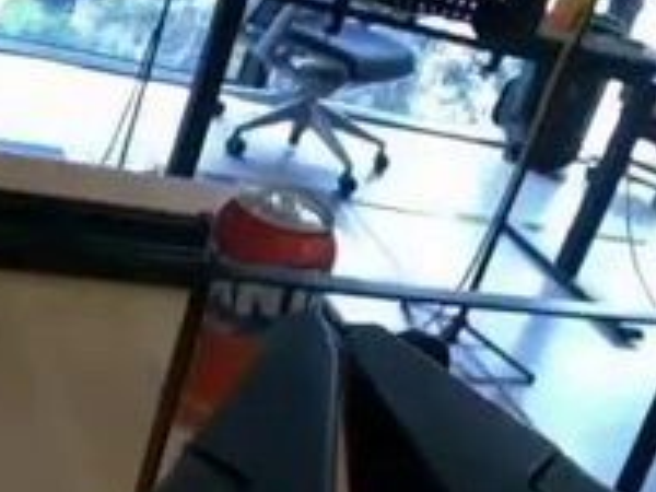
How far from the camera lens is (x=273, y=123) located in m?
3.68

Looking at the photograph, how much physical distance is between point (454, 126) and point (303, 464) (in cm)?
423.6

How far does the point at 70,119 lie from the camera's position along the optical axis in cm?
324.1

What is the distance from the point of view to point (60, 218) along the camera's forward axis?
2.287 ft

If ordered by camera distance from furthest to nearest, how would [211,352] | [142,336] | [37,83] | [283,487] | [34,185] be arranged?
[37,83] → [34,185] → [142,336] → [211,352] → [283,487]

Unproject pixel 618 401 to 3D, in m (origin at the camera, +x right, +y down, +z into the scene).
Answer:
(0.754, 0.404, 2.868)

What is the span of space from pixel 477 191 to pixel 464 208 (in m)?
0.20

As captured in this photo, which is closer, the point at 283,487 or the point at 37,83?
the point at 283,487

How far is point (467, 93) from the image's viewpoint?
4.20 m

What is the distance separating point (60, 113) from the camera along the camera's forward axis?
327.9 centimetres

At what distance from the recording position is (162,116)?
11.473 ft

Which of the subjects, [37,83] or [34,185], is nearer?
[34,185]

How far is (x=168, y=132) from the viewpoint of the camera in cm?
339.7

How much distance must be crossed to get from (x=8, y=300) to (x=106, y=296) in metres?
0.07

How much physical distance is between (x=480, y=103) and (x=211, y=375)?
3.80 meters

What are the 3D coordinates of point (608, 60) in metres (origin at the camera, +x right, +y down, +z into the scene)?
(0.752, -0.503, 2.901)

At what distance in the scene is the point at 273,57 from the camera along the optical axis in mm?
3524

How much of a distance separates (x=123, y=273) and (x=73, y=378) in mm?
129

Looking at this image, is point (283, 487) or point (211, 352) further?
point (211, 352)

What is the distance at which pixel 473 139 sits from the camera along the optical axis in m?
4.30

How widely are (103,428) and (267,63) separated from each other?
121.53 inches

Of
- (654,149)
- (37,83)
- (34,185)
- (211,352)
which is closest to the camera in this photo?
(211,352)

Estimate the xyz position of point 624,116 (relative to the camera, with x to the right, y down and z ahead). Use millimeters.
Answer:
(935, -415, 3422)
